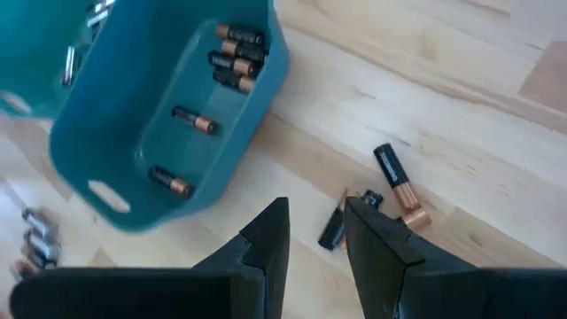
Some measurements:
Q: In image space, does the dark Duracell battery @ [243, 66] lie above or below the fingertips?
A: above
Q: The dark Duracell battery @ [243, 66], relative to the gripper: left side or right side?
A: left
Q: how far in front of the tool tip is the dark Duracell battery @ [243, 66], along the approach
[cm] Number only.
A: 17
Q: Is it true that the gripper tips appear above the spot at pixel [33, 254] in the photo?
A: yes
